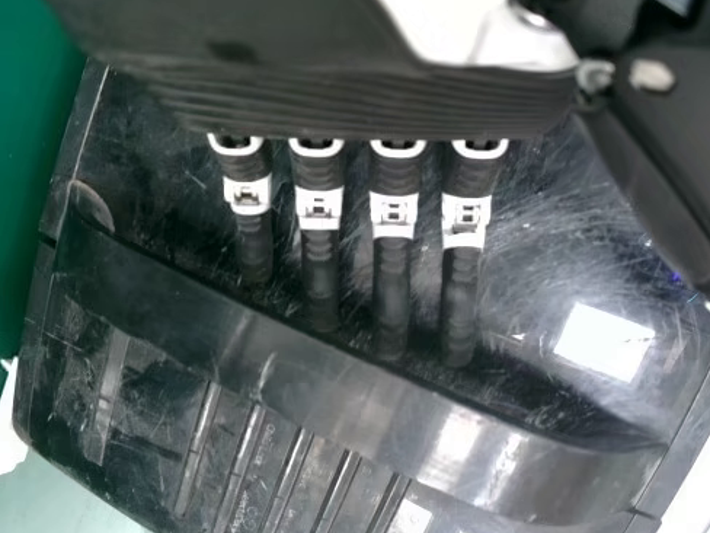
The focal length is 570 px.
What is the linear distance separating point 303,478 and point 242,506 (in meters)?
0.028

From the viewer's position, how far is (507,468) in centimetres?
12.8

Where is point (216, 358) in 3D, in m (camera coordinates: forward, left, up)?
(0.145, 0.036, -0.024)

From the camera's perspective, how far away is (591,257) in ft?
0.505

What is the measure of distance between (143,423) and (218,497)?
0.039m

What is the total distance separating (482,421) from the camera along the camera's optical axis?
12.9 centimetres

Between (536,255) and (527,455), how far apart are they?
0.058 metres

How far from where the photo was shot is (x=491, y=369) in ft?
0.538

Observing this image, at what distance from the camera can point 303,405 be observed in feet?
0.459

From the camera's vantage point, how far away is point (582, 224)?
15.4 centimetres

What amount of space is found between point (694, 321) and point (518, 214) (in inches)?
2.45

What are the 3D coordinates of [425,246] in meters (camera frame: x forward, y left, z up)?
(0.162, -0.020, 0.006)

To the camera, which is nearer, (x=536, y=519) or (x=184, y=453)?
(x=536, y=519)

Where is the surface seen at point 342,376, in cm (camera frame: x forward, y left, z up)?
(13.6, 0.3, -2.7)

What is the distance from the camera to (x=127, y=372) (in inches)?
7.72

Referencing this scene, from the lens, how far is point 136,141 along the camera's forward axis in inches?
7.35

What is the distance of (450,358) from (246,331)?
60mm

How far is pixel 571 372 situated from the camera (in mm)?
159

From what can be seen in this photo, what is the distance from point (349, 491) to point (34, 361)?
13.8cm

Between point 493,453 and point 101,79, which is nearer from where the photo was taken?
point 493,453
